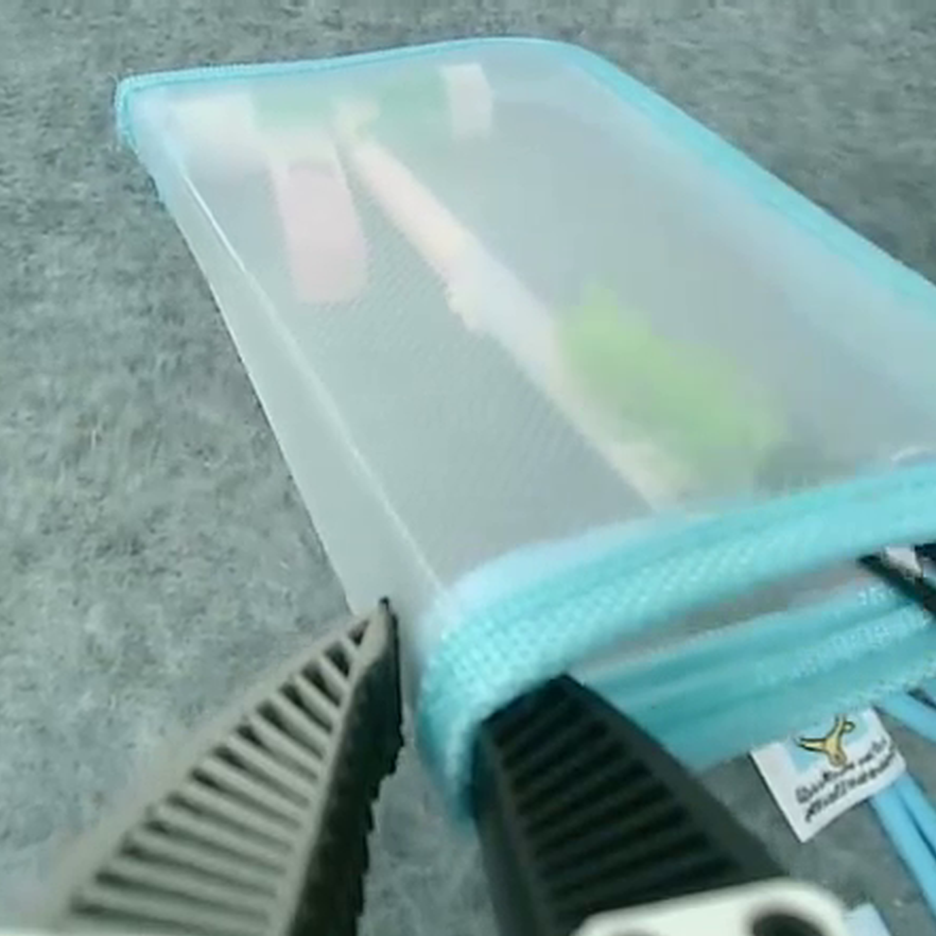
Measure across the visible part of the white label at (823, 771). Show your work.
Physical size ≈ 2.5 cm
Endpoints: (773, 799), (891, 735)
Apparent size = √((891 − 773)² + (799 − 735)²) = 134 px
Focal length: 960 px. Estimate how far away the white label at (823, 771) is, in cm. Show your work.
Distance from the camera = focal length × physical size / apparent size = 960 × 2.5 / 134 = 17.9 cm
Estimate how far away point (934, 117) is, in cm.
25.2
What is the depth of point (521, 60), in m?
0.251
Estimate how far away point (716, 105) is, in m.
0.246
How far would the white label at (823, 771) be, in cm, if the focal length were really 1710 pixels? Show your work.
Distance from the camera = focal length × physical size / apparent size = 1710 × 2.5 / 134 = 31.9 cm
